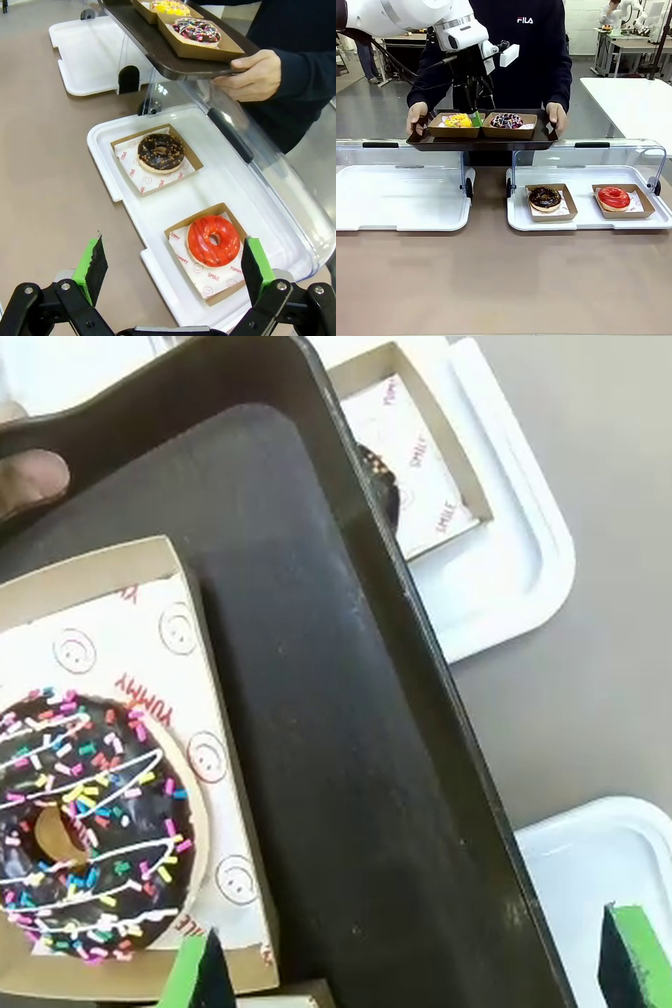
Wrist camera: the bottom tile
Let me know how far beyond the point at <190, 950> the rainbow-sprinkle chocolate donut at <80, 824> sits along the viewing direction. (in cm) Roughly 7.2 centimetres
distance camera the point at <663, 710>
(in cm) Roughly 39.1 centimetres
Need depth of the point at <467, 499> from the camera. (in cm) Roughly 39.6 centimetres
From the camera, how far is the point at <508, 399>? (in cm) Roughly 40.3 centimetres
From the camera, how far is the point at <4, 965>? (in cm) Roughly 22.7 centimetres
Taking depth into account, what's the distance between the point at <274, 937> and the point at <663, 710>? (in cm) Roughly 29.3 centimetres
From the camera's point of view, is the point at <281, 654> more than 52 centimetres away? No
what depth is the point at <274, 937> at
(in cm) Roughly 21.5 centimetres
